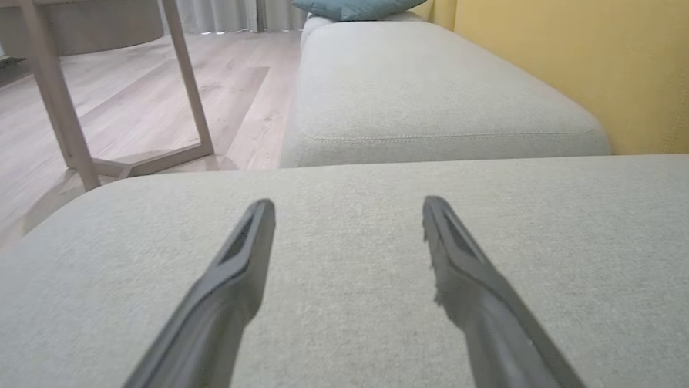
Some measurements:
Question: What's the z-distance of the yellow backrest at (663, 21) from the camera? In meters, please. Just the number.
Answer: 0.547

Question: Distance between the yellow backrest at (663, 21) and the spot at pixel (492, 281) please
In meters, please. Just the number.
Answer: 0.719

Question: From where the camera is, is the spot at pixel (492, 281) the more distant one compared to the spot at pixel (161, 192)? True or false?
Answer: false

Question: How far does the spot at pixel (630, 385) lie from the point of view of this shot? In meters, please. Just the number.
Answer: 0.200

